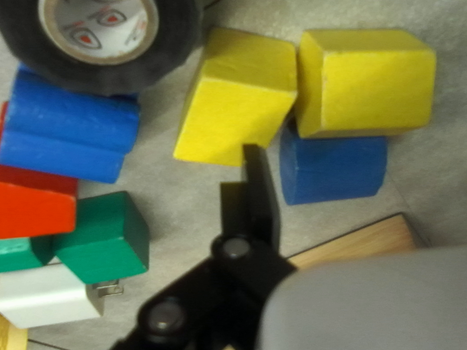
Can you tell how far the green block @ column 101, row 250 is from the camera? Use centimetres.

22.2 cm

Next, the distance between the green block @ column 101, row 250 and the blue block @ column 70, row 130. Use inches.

3.7 in

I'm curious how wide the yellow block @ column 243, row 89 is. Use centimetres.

3.4 cm

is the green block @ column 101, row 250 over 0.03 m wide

yes

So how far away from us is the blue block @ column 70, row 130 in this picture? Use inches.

5.8 in

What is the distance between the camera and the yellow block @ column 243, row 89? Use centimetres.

14.7 cm

